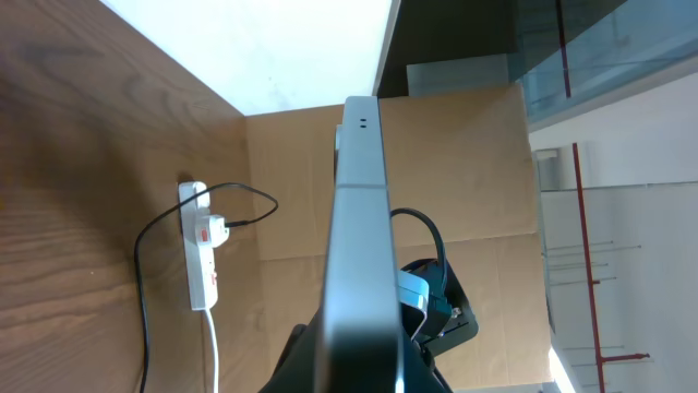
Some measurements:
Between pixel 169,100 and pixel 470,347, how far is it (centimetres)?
about 93.3 centimetres
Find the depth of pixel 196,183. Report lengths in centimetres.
about 57.9 centimetres
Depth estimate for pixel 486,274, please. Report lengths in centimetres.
about 96.9 centimetres
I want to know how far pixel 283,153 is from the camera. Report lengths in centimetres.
about 99.7 centimetres
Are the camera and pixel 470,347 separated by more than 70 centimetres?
yes
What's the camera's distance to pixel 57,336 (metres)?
about 0.308 metres
